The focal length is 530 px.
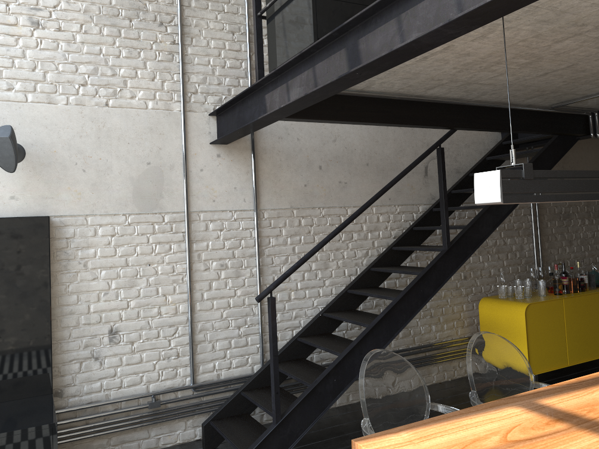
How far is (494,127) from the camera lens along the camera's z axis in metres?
4.18

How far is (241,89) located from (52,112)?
4.75 ft

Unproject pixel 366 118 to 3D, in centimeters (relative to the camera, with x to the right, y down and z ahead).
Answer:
(46, -73, 361)

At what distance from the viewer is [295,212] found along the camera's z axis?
14.8 ft

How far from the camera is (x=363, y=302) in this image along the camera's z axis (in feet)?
15.8

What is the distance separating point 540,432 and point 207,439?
2509 millimetres

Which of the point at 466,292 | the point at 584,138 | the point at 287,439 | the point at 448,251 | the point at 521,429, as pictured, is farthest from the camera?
the point at 466,292

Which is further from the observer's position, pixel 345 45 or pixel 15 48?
pixel 15 48

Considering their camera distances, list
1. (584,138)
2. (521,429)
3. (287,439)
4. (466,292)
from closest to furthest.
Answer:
(521,429), (287,439), (584,138), (466,292)

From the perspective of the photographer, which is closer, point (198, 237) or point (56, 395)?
point (56, 395)

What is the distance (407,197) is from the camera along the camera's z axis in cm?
506

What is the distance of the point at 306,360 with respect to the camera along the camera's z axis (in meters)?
4.17

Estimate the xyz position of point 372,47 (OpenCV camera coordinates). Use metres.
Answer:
(0.32, -0.78, 2.28)

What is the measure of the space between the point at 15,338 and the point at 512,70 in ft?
11.8

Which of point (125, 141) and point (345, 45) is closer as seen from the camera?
point (345, 45)

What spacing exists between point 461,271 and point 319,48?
339cm

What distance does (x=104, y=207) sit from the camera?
380cm

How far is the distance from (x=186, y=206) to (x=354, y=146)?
1.66 m

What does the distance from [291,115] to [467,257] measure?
1.85 m

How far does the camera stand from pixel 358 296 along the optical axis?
178 inches

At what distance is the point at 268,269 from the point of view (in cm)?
438

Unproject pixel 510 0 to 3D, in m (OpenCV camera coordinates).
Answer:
(0.66, -0.70, 1.62)

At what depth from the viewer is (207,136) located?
4160mm
